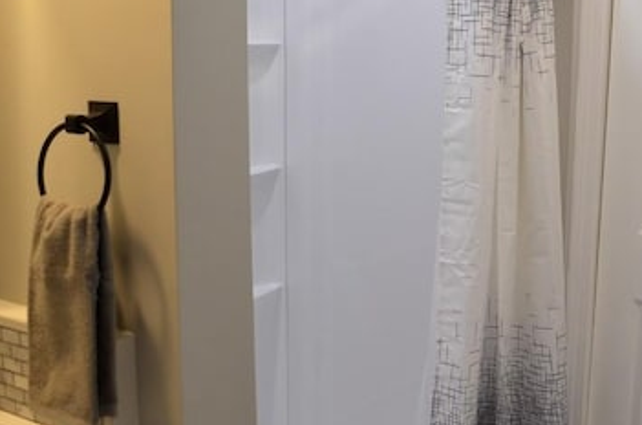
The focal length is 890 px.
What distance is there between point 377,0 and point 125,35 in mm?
1489

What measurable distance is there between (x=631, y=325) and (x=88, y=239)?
1594 millimetres

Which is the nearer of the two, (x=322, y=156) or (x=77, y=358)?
(x=77, y=358)

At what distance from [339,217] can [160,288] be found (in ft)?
5.16

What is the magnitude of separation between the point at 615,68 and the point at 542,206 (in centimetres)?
44

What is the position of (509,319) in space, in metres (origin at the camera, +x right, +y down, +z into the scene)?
(0.49, 0.28, 2.29)

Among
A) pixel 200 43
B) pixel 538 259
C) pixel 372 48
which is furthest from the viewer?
pixel 372 48

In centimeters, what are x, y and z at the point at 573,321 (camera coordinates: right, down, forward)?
(70, 30, 243)

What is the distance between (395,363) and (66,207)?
5.48ft

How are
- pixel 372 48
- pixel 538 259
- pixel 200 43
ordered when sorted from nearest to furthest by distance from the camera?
pixel 200 43 → pixel 538 259 → pixel 372 48

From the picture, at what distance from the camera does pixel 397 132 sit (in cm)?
281

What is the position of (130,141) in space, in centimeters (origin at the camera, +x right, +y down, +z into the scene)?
(-30, -11, 145)

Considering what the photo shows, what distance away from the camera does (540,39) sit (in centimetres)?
221

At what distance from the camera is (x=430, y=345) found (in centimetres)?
225

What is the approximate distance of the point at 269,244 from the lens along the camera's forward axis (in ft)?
10.1

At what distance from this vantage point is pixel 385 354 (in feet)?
9.65

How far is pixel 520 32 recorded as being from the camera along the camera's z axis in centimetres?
222

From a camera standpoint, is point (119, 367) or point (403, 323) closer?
point (119, 367)

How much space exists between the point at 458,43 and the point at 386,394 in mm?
1312

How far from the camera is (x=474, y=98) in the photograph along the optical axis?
6.99ft

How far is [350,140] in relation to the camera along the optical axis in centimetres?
292

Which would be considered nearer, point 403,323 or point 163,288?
point 163,288

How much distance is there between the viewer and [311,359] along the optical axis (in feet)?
10.2
